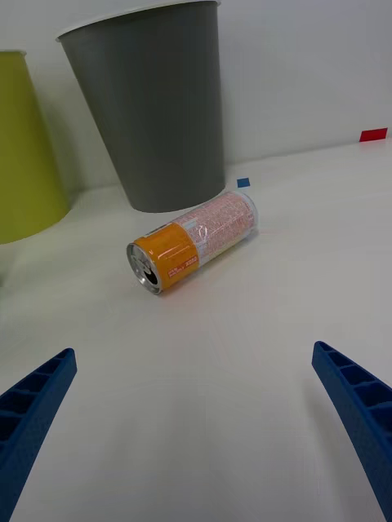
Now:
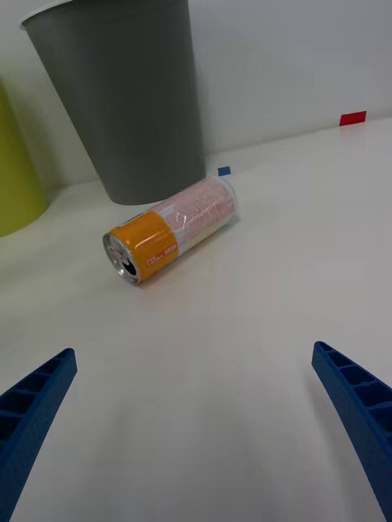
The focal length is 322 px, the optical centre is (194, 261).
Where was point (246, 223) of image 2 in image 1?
[265, 238]
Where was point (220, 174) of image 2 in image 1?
[239, 185]
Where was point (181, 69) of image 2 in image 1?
[208, 84]
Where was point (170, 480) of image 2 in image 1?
[188, 489]
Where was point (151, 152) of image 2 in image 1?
[174, 163]
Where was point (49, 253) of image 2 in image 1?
[71, 256]
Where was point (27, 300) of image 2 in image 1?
[50, 302]
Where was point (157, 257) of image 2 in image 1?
[178, 268]
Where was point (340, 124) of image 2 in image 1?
[361, 140]
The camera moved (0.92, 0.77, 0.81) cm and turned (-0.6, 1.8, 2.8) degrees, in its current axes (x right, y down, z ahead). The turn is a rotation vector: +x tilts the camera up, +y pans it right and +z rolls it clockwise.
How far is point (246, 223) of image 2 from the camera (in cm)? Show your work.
Match in image 1: (265, 238)
Lens distortion: small
Without the rotation = (265, 238) rotated by (0.6, -1.8, -2.8) degrees = (253, 232)
Shift in y = 232 - 223 = 9 px, too small to triangulate
Estimated depth ~ 34.1 cm
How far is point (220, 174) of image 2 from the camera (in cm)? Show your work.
Match in image 1: (239, 185)
Lens distortion: small
Without the rotation = (239, 185) rotated by (0.6, -1.8, -2.8) degrees = (225, 180)
Shift in y = 180 - 174 = 6 px, too small to triangulate
Estimated depth ~ 48.3 cm
